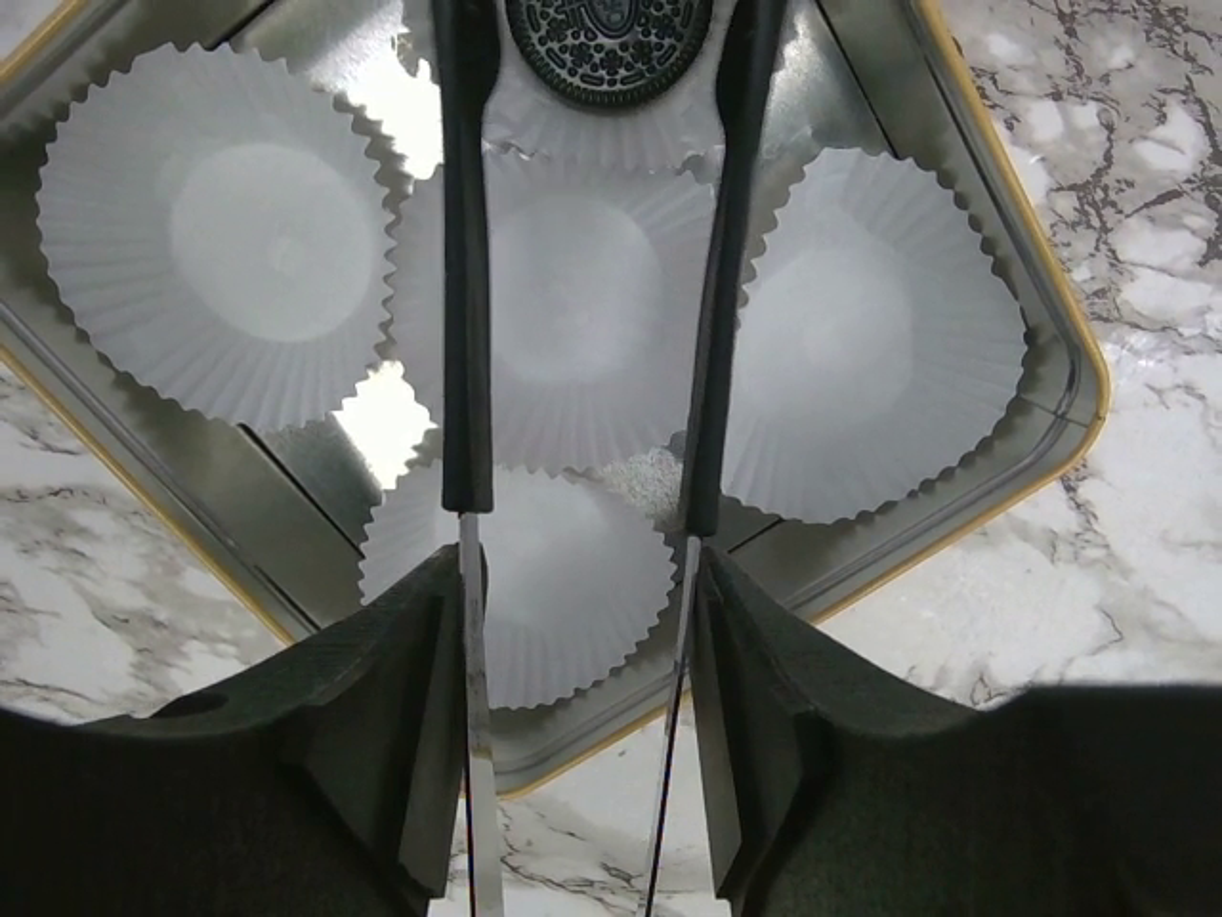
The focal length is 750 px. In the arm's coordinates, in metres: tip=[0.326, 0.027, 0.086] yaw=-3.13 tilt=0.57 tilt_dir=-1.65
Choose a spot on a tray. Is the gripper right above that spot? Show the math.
Tray: at (273, 507)
Going straight down, the gripper lands at: (580, 468)
Gap right in the picture ≈ -0.082 m
Gap up in the picture ≈ -0.006 m
Picture right, in the arm's axes = (cos(yaw), sin(yaw)) = (cos(-3.13), sin(-3.13)) = (-1.000, -0.012)
Picture up, in the arm's axes = (-sin(yaw), cos(yaw)) = (0.012, -1.000)
Move = gap right × picture right + gap up × picture up = -0.082 × (-1.000, -0.012) + (-0.006) × (0.012, -1.000) = (0.082, 0.007) m
Goal = tip + move = (0.326, 0.027) + (0.082, 0.007) = (0.408, 0.034) m
Distance to move = √(0.082² + 0.007²) = 0.082 m
Lined up (within 0.02 m)? 0.082 ≥ 0.02, so no
